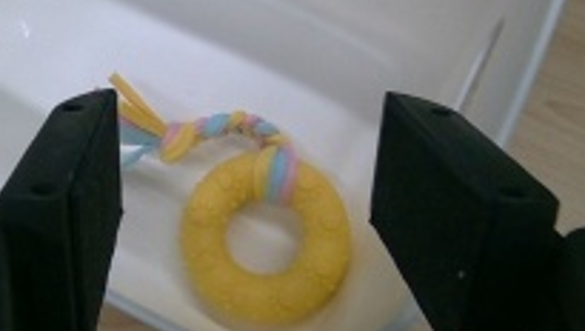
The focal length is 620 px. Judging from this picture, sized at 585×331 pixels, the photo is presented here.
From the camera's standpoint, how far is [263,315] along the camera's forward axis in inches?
10.30

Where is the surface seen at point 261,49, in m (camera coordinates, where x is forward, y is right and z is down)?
(0.298, -0.016, -0.056)

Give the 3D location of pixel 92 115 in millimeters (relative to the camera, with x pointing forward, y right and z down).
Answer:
(90, -30, -7)

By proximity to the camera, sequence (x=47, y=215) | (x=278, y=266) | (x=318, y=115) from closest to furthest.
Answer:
1. (x=47, y=215)
2. (x=278, y=266)
3. (x=318, y=115)

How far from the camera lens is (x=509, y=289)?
8.1cm

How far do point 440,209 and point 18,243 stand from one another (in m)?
0.05

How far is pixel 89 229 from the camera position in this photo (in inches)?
3.14

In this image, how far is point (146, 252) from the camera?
0.884 feet

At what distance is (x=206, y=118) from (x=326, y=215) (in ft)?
0.23

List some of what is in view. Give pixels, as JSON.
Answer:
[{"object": "yellow ring toy", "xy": [266, 238]}]

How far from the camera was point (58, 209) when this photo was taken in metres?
0.07

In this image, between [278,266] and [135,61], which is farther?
[135,61]

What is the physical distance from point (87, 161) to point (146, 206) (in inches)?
7.82

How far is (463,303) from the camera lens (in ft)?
0.27

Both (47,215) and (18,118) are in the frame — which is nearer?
(47,215)

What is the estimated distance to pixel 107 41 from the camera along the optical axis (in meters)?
0.30

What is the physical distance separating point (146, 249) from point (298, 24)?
12.8 centimetres

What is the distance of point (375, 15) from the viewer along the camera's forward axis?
289mm
